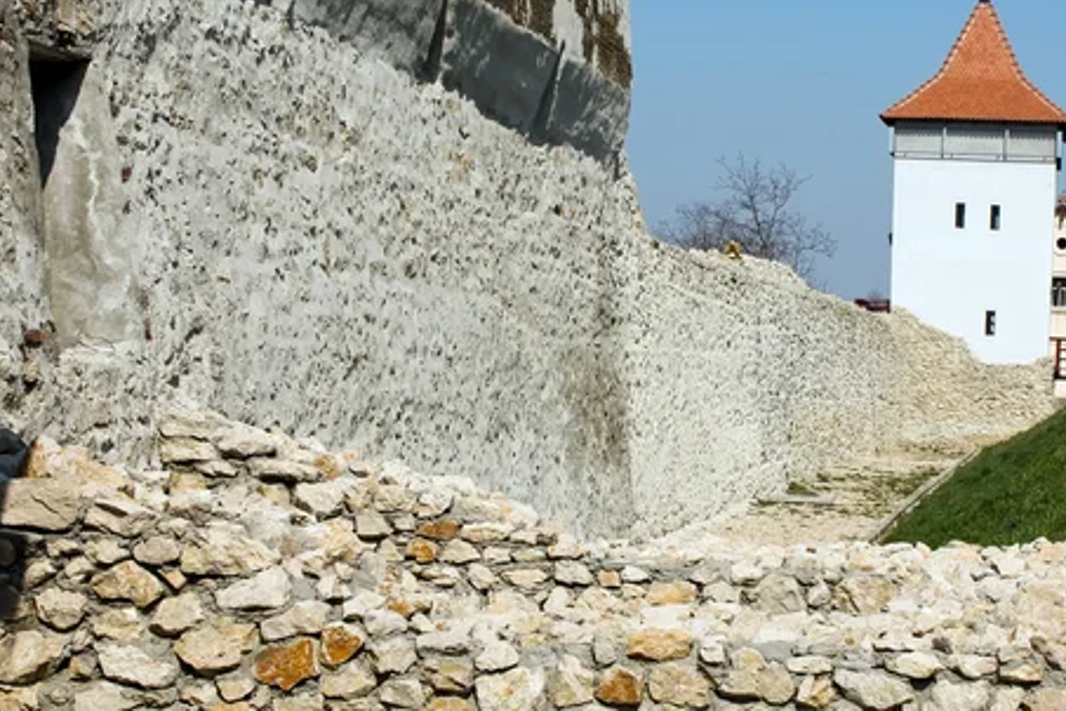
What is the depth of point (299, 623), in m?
7.242
